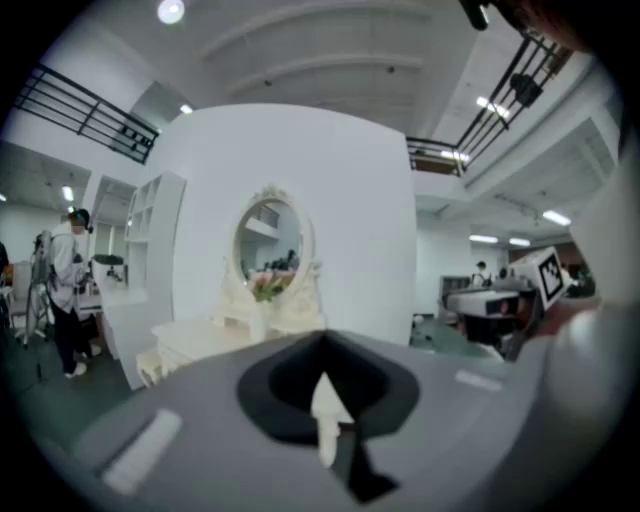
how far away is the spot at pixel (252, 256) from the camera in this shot It's 88.7 centimeters away.
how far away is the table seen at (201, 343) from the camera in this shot It's 52.1 centimeters away.
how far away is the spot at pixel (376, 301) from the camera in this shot It's 72.3 centimeters away.
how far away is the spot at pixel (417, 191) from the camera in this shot It's 218.6 centimeters away.
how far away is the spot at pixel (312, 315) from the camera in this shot It's 74.0 centimeters away.
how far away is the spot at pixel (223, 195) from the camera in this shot It's 94.4 centimeters away.
